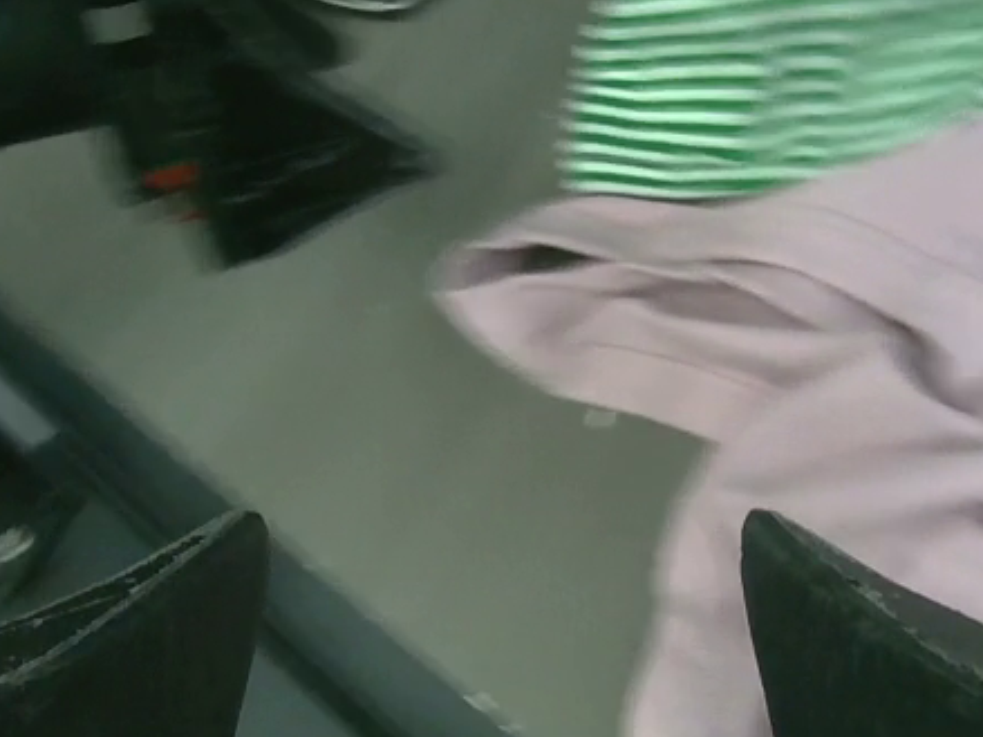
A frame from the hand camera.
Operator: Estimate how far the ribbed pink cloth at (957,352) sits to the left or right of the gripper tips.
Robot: 138 millimeters right.
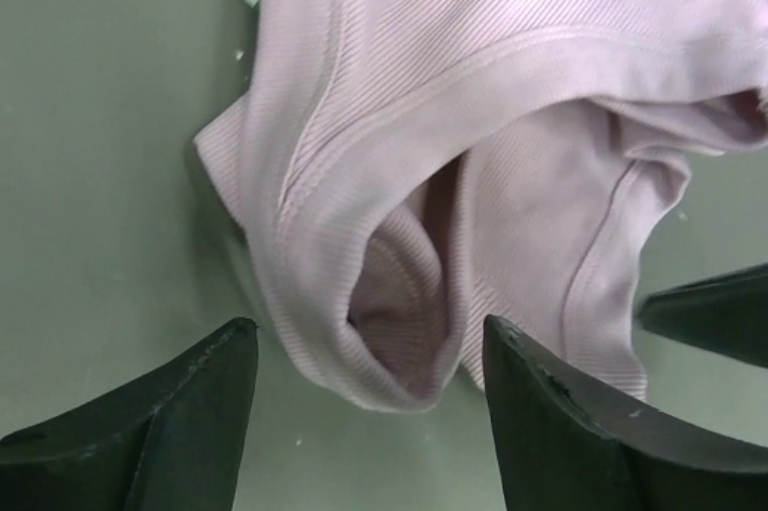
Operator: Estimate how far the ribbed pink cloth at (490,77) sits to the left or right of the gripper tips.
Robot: 37 millimeters right.
